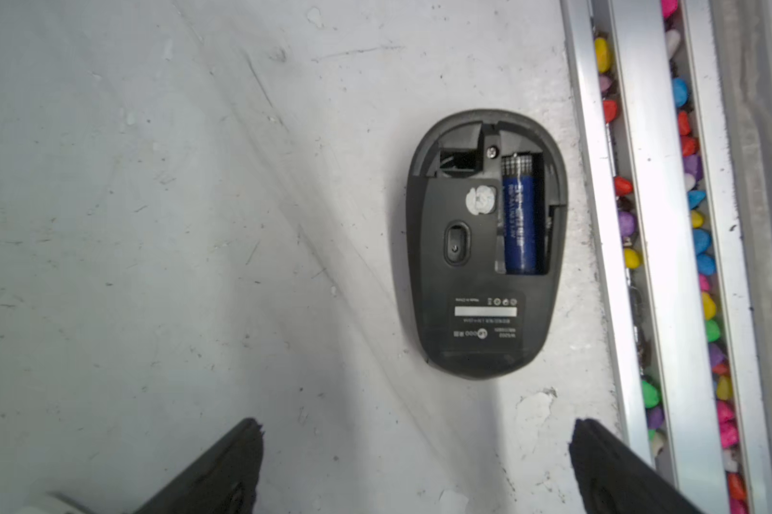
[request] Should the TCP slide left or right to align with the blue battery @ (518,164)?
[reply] Right, no doubt.
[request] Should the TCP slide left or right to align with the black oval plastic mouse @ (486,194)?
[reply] Right, no doubt.
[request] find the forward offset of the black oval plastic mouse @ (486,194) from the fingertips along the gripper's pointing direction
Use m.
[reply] Close to 0.054m.
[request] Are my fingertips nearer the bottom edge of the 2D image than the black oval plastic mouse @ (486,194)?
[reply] Yes.
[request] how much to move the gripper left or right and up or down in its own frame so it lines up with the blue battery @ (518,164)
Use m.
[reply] You'd move 0.036m to the right and 0.061m up.
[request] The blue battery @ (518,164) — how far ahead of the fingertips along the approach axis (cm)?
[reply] 6.1cm in the pointing direction.
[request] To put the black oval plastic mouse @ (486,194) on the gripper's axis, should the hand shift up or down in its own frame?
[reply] The gripper should go up.
